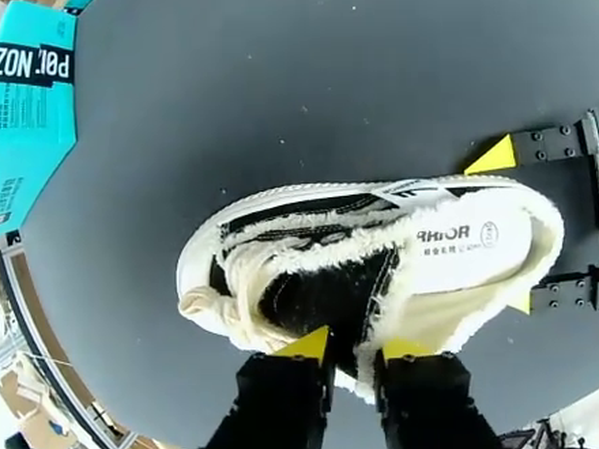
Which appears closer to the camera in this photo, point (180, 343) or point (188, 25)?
point (188, 25)

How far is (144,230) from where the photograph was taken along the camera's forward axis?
0.826 ft

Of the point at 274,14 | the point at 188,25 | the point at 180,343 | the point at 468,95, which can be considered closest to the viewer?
the point at 468,95

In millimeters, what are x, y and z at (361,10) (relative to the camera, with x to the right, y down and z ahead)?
(36, -156, 163)

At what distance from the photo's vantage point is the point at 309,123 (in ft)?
0.62

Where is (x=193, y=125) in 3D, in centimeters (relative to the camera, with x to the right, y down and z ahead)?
(-8.9, -7.9, 21.5)

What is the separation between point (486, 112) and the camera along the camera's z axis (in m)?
0.15

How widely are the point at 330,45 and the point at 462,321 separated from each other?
196mm

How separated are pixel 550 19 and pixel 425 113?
0.15 m

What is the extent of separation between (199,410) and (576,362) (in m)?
0.44

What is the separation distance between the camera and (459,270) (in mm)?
156

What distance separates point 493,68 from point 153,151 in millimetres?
283

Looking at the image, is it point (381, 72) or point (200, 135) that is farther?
point (200, 135)

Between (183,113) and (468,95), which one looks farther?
(183,113)

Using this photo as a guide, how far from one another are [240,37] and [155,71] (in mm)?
92

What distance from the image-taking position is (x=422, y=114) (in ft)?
0.55

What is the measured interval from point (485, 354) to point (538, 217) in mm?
134

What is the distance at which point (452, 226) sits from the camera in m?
0.15

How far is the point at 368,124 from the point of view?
17.9 cm

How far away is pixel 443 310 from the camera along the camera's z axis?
0.465 feet

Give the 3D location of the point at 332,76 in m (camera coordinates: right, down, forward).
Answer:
(0.019, -0.102, 0.179)

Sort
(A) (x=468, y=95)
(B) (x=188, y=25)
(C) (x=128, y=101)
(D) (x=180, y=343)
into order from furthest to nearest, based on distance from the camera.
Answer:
(D) (x=180, y=343)
(C) (x=128, y=101)
(B) (x=188, y=25)
(A) (x=468, y=95)

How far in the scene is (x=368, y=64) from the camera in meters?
0.17
